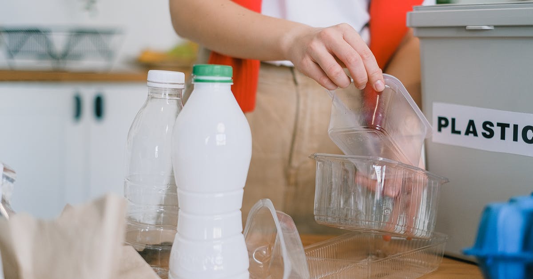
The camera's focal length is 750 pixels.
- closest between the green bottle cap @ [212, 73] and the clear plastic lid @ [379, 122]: The green bottle cap.
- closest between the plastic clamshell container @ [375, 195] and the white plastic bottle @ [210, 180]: The white plastic bottle.
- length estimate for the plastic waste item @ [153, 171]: 23.4cm.
